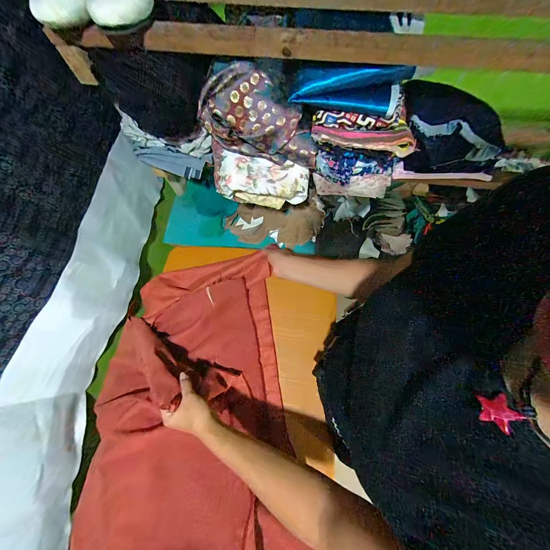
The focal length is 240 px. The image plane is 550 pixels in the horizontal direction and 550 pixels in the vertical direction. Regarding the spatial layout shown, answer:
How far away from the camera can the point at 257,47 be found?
0.36 m

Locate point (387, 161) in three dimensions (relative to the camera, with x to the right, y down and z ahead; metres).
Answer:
(0.244, -0.247, 0.520)

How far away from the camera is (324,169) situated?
522 millimetres

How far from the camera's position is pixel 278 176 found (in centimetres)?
50.7

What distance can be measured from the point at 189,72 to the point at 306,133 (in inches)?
9.01

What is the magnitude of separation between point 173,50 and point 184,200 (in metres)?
0.49

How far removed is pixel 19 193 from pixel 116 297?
32.5 cm

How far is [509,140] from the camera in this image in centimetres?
79.8

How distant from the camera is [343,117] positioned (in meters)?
0.44

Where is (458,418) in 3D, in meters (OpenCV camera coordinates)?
(0.315, 0.246, 0.410)

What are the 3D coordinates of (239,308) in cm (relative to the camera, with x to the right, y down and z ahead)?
(-8.7, 8.4, 59.3)

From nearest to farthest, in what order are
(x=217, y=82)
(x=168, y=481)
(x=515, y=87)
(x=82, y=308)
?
(x=217, y=82) < (x=168, y=481) < (x=82, y=308) < (x=515, y=87)

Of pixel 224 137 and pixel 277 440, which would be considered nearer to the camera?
pixel 224 137

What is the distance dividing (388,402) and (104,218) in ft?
2.65

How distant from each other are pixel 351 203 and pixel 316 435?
657mm

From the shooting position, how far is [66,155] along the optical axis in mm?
495

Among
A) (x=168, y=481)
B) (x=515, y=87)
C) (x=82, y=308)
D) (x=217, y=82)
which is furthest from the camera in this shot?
(x=515, y=87)

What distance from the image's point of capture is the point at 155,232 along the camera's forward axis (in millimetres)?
892

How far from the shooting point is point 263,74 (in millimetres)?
402

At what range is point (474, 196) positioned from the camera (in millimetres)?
774

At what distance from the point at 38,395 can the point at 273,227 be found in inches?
29.03

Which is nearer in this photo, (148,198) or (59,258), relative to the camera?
(59,258)

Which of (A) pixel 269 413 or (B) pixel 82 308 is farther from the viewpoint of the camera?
(B) pixel 82 308
